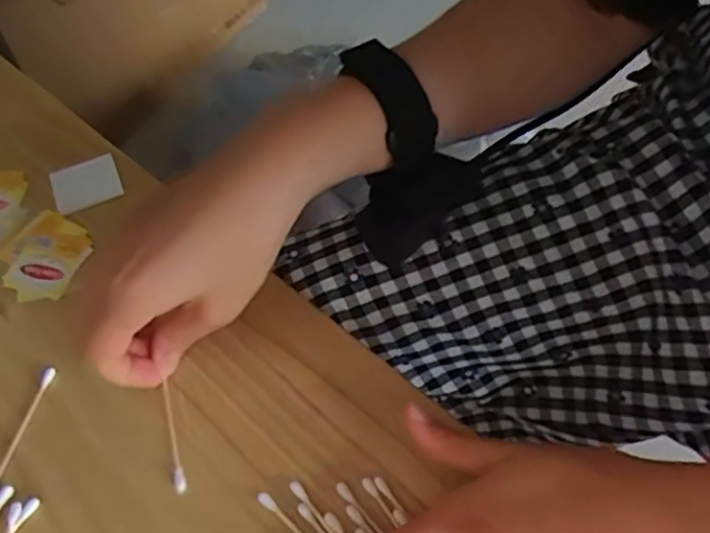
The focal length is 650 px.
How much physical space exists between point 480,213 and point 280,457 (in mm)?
175

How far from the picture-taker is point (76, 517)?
0.303 m

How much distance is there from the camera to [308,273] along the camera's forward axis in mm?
382

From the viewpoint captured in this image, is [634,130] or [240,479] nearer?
[240,479]

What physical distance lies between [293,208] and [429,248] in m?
0.103

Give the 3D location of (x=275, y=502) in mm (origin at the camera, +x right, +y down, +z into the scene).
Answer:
(-37, 109, 298)

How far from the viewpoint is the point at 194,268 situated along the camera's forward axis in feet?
0.936

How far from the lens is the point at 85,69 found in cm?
115.3

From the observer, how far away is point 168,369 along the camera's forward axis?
1.103 feet

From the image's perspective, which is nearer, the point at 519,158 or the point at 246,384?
the point at 246,384

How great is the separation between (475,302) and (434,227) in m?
0.049

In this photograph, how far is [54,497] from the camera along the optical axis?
1.009ft

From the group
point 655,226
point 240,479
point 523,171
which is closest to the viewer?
point 240,479

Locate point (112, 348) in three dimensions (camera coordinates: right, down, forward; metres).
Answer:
(-0.112, 0.038, 0.294)

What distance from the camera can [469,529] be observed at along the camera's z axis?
0.265 metres

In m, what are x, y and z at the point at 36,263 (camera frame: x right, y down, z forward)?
(-0.199, -0.002, 0.394)

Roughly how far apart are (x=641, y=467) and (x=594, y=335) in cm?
12.7

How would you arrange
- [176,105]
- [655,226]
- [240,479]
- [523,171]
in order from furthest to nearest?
[176,105]
[523,171]
[655,226]
[240,479]

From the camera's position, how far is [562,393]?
0.409 meters

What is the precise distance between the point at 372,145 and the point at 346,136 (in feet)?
0.048

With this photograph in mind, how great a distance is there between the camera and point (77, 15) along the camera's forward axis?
3.132 feet

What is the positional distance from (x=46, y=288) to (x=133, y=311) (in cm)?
13.3

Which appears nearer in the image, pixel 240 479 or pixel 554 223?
pixel 240 479
